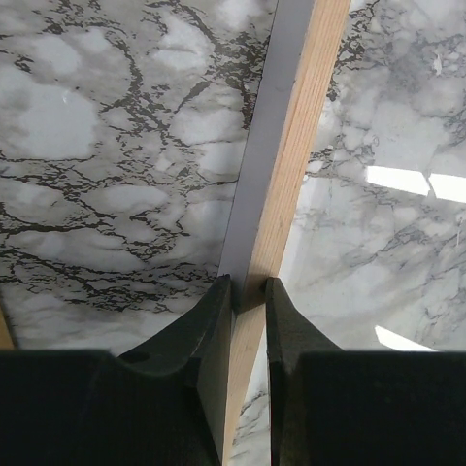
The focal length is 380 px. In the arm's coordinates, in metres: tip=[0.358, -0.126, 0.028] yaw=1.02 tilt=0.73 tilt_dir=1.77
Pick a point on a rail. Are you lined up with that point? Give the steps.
Rail: pixel (297, 126)
Spot straight below the gripper: (249, 285)
Error right in the image ≈ 0.019 m
Error up in the image ≈ 0.060 m
Image right, in the arm's axes = (cos(yaw), sin(yaw)) = (cos(1.02), sin(1.02)) = (0.523, 0.852)
Image up, in the arm's axes = (-sin(yaw), cos(yaw)) = (-0.852, 0.523)
Move = error right × image right + error up × image up = 0.019 × (0.523, 0.852) + 0.060 × (-0.852, 0.523) = (-0.041, 0.048) m
New position = tip + move = (0.358, -0.126) + (-0.041, 0.048) = (0.317, -0.078) m
Length of the move = √((-0.041)² + 0.048²) = 0.063 m
Lined up (within 0.02 m)? 0.063 ≥ 0.02, so no
